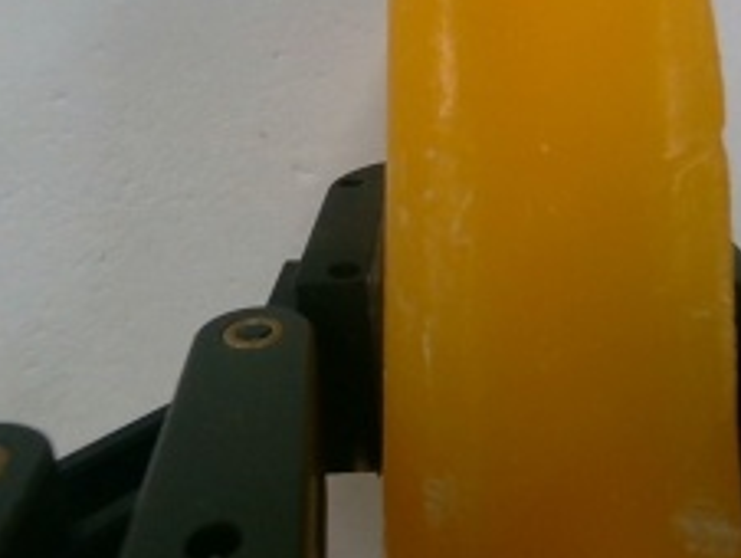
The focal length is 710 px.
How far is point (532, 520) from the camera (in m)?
0.067
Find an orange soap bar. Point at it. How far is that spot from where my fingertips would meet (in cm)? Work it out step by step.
Where the fingertips would meet: pixel (516, 256), depth ≈ 11.2 cm
Orange soap bar: pixel (565, 487), depth ≈ 6.8 cm
Ahead = object depth - fingertip depth = 6.8 - 11.2 = -4.4 cm
Right of the fingertips ≈ 0.1 cm
Down from the fingertips ≈ 2.1 cm
Distance = √(ahead² + right² + down²) = √((-4.4)² + 0.1² + 2.1²) = 4.9 cm
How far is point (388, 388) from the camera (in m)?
0.072
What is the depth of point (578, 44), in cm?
7.4
